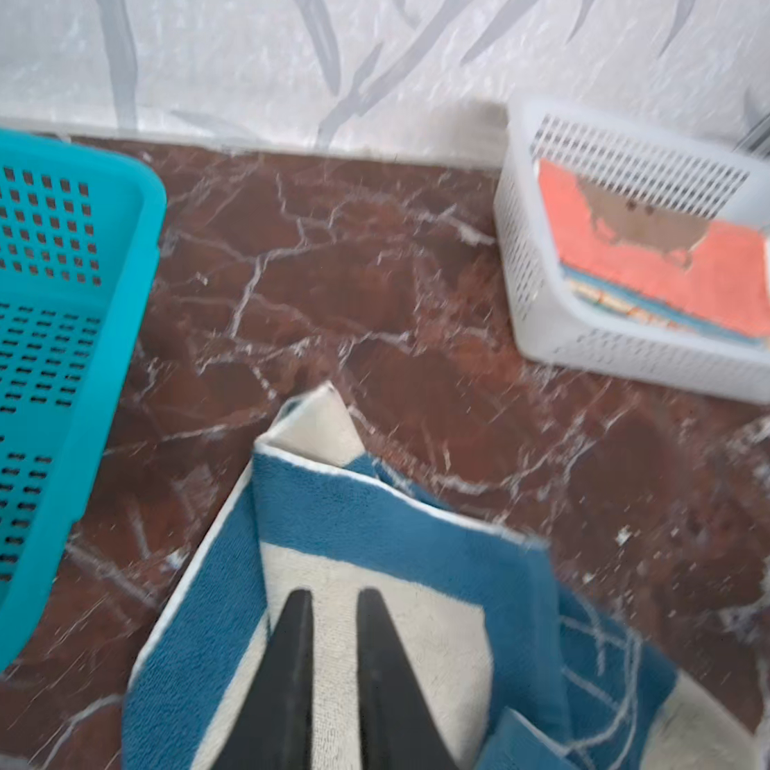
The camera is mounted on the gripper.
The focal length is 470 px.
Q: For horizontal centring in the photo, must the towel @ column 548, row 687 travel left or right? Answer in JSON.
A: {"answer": "left"}
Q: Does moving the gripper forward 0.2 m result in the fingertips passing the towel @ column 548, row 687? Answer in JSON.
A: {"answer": true}
